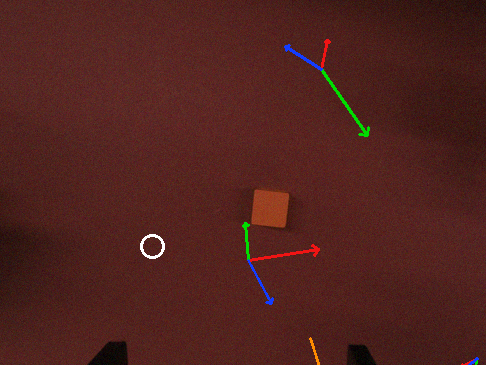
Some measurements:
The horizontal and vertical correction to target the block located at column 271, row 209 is 0.9 inches to the right and 1.1 inches up.
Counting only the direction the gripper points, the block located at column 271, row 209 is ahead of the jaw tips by 14.9 inches.
